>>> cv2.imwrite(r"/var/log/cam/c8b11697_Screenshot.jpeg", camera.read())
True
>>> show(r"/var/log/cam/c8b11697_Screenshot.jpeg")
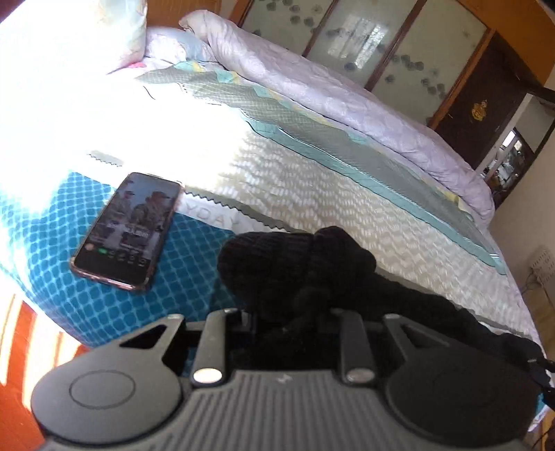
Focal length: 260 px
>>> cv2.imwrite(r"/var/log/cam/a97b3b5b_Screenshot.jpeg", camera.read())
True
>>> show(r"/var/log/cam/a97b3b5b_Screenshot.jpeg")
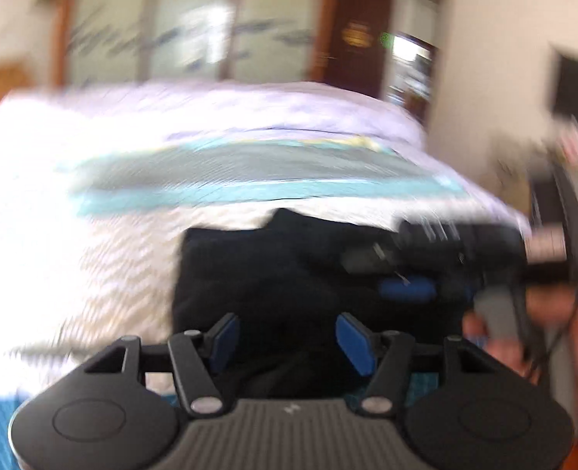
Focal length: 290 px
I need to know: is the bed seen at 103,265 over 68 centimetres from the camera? nope
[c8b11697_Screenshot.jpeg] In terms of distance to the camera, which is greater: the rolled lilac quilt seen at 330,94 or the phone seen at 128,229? Given the rolled lilac quilt seen at 330,94 and the phone seen at 128,229, the farther one from the lens is the rolled lilac quilt.
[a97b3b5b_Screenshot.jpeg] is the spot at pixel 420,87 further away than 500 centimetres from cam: nope
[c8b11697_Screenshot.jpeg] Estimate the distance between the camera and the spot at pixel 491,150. The camera sees the spot at pixel 491,150 at a depth of 215.9 centimetres.
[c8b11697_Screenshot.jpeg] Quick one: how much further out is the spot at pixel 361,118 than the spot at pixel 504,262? The range offset of the spot at pixel 361,118 beyond the spot at pixel 504,262 is 24.3 centimetres.
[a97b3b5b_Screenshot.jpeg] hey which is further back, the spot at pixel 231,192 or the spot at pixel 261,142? Given the spot at pixel 231,192 and the spot at pixel 261,142, the farther one from the lens is the spot at pixel 261,142.
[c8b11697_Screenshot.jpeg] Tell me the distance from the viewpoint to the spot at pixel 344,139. The spot at pixel 344,139 lies at roughly 74.4 centimetres from the camera.
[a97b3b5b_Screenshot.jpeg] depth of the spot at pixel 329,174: The spot at pixel 329,174 appears at a camera distance of 63.9 centimetres.
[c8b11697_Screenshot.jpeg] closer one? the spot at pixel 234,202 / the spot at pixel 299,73 Measured from the camera, the closer of the spot at pixel 234,202 and the spot at pixel 299,73 is the spot at pixel 234,202.
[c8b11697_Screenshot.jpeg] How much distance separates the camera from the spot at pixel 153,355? Along the camera's viewing axis, the spot at pixel 153,355 is 6.4 centimetres out.
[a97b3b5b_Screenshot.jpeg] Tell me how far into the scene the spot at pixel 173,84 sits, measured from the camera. Seen from the camera, the spot at pixel 173,84 lies at a depth of 124.0 centimetres.
